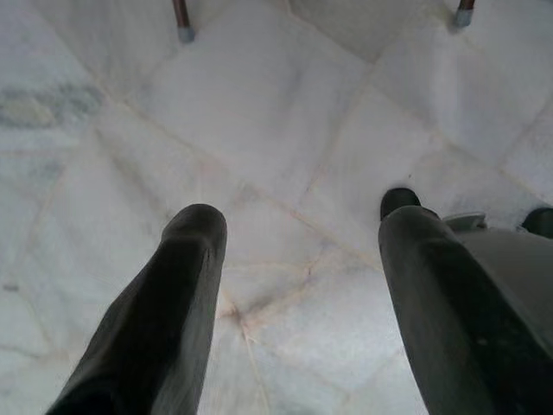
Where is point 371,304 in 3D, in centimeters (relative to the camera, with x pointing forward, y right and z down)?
(61.8, 16.2, 17.2)

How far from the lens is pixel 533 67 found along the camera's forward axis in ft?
1.873

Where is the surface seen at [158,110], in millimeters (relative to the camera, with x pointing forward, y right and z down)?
(630, -218, -174)

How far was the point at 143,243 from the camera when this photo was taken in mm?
653

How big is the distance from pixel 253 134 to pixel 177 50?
20.1cm

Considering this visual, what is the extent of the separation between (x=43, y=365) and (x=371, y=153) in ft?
2.478

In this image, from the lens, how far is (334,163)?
0.607m

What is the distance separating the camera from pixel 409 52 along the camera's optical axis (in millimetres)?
585

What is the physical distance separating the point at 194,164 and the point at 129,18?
0.937ft

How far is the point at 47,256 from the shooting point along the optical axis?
67.7 centimetres

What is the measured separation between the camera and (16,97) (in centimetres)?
65.8

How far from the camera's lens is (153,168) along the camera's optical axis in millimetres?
640

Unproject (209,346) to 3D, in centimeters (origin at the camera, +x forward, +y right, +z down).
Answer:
(8.6, -1.7, 3.4)

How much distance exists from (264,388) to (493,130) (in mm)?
608

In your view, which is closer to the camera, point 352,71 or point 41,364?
point 352,71

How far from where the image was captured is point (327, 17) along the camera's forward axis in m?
0.593

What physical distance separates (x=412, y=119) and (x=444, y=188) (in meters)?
0.127

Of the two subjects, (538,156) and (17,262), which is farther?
(17,262)

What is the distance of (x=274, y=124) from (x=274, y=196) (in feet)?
0.410

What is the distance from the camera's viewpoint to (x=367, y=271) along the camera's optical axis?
613 millimetres
